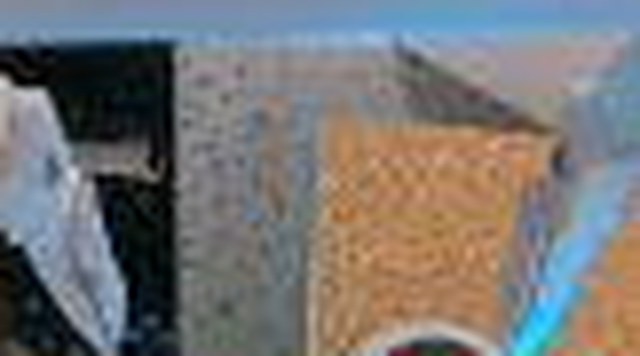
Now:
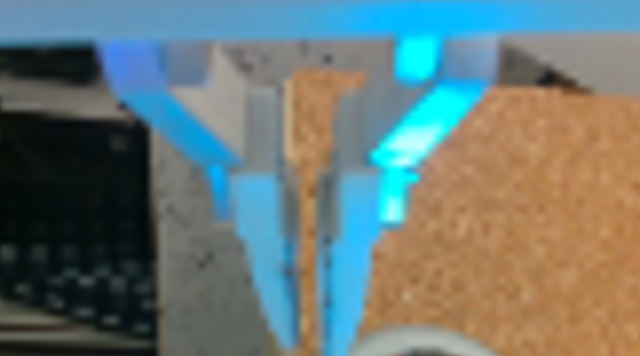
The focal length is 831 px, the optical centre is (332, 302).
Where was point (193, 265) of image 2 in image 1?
[215, 312]
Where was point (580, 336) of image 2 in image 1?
[571, 341]
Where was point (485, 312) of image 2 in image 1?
[488, 320]
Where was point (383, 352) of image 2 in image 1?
[399, 338]
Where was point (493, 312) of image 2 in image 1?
[495, 320]
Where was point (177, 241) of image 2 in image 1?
[199, 289]
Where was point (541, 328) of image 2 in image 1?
hidden
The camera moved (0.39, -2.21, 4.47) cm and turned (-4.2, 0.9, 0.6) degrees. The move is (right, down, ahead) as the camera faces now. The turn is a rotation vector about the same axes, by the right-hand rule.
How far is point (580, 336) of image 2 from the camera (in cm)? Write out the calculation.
In image 1: (571, 341)
Lens distortion: small
Corrected for the turn = (571, 341) rotated by (4.2, -0.9, -0.6) degrees = (557, 278)
Shift in y = 278 - 336 = -58 px
Pixels from centre = 278 - 302 = -24 px
Depth = (focal length × move down - pixels from centre × move ahead) / shift = (831 × (-2.21) - (-24) × 4.47) / (-58) = (-1836.51 - (-107.28)) / (-58) = -1729.23 / (-58) = 29.8 cm
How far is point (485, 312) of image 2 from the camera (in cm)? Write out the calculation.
In image 1: (488, 320)
Lens distortion: small
Corrected for the turn = (488, 320) rotated by (4.2, -0.9, -0.6) degrees = (475, 258)
Shift in y = 258 - 312 = -54 px
Pixels from centre = 258 - 302 = -44 px
Depth = (focal length × move down - pixels from centre × move ahead) / shift = (831 × (-2.21) - (-44) × 4.47) / (-54) = (-1836.51 - (-196.68)) / (-54) = -1639.83 / (-54) = 30.4 cm
